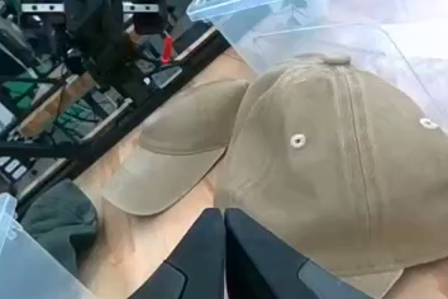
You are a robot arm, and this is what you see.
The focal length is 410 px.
**Sliding the camera sideways to get the hat located at <346, 174> out of the shot quickest, which way should it move, left or right?**
left

**In the camera's view, which direction should the gripper travel to get farther from the brim located at <157, 176>, left or right?**
right

**Looking at a transparency of this image from its reverse side, is the hat located at <346, 174> to the right or left?**
left

